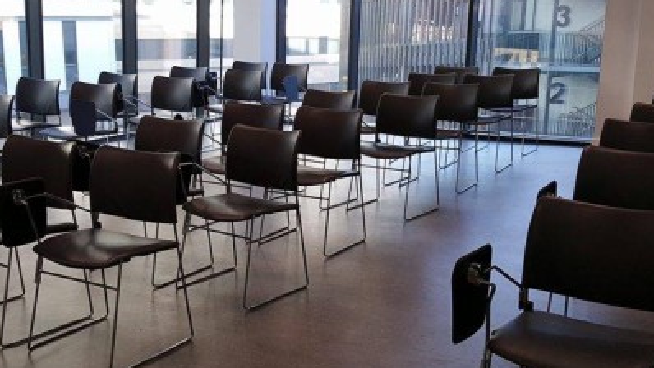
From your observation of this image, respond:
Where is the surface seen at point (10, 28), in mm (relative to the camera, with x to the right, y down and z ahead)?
(-3152, -1552, 8665)

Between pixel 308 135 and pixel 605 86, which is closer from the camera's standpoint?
pixel 308 135

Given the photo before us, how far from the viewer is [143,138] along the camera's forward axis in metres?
5.32

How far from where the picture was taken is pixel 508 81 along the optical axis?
895 cm

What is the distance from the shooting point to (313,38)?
38.7ft

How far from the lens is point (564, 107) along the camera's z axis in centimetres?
1071

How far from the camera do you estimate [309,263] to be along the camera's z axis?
5.55 metres

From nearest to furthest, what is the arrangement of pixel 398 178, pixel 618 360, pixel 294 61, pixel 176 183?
pixel 618 360, pixel 176 183, pixel 398 178, pixel 294 61

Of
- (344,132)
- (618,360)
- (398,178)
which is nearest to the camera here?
(618,360)

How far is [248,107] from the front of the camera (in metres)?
6.01

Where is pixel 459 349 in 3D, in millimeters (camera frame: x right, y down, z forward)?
(615, 774, 4202)

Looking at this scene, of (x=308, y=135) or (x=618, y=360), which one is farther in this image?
(x=308, y=135)

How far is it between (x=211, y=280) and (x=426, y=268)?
1329 millimetres

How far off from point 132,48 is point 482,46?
4.15 metres

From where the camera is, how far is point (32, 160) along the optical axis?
172 inches

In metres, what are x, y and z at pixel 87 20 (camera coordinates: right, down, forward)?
(-2.60, -1.78, 9.52)

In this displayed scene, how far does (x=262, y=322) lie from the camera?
14.7 ft

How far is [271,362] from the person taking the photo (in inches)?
156

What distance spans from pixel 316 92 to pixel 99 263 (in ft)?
12.2

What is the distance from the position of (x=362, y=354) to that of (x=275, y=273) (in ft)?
4.35

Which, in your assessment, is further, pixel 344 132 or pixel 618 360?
pixel 344 132

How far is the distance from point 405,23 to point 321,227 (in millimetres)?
5571

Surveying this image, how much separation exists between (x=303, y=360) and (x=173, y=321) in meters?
0.81
